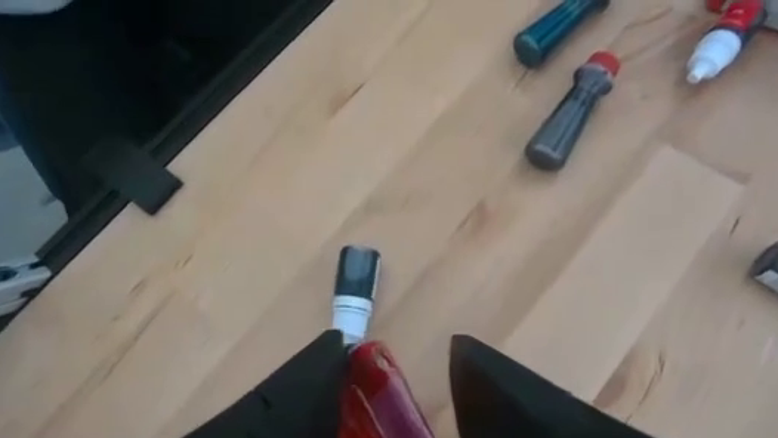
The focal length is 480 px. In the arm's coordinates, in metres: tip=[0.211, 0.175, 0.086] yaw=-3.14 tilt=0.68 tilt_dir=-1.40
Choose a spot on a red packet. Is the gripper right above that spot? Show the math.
Red packet: at (382, 434)
Spot straight below the gripper: (416, 386)
Offset right in the picture ≈ -0.004 m
Offset up in the picture ≈ -0.018 m
Picture right, in the arm's axes = (cos(yaw), sin(yaw)) = (cos(-3.14), sin(-3.14)) = (-1.000, -0.002)
Picture up, in the arm's axes = (-sin(yaw), cos(yaw)) = (0.002, -1.000)
Move = offset right × picture right + offset up × picture up = -0.004 × (-1.000, -0.002) + (-0.018) × (0.002, -1.000) = (0.004, 0.018) m
New position = tip + move = (0.211, 0.175) + (0.004, 0.018) = (0.215, 0.193) m
Length of the move = √(0.004² + 0.018²) = 0.018 m
Lined up (within 0.02 m)? 0.018 < 0.02, so yes
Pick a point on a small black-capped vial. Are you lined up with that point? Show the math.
Small black-capped vial: at (355, 286)
Spot straight below the gripper: (416, 386)
Offset right in the picture ≈ -0.025 m
Offset up in the picture ≈ 0.042 m
Picture right, in the arm's axes = (cos(yaw), sin(yaw)) = (cos(-3.14), sin(-3.14)) = (-1.000, -0.002)
Picture up, in the arm's axes = (-sin(yaw), cos(yaw)) = (0.002, -1.000)
Move = offset right × picture right + offset up × picture up = -0.025 × (-1.000, -0.002) + 0.042 × (0.002, -1.000) = (0.025, -0.042) m
New position = tip + move = (0.211, 0.175) + (0.025, -0.042) = (0.236, 0.133) m
Length of the move = √(0.025² + (-0.042)²) = 0.049 m
Lined up (within 0.02 m)? 0.049 ≥ 0.02, so no
